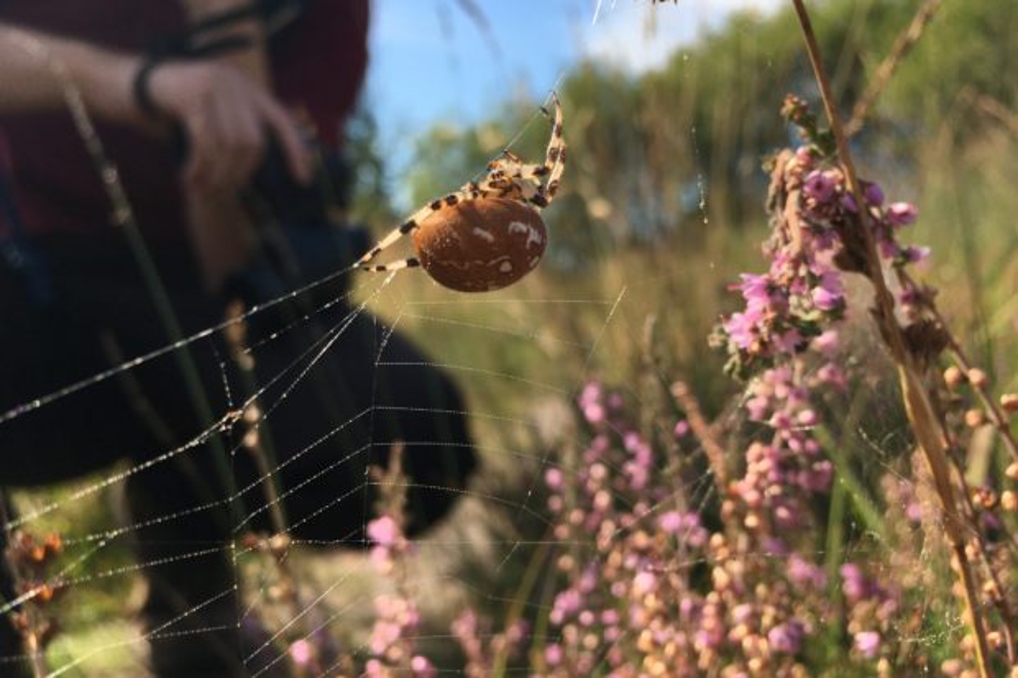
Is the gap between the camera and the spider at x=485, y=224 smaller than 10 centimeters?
no

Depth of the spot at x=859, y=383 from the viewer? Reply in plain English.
Looks like 21.0 centimeters.

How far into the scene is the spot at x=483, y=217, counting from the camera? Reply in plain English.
Somewhere near 19.2 centimeters.

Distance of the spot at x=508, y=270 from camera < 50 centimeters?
yes

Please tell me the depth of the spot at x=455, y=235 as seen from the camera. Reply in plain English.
19.1 centimeters, roughly.

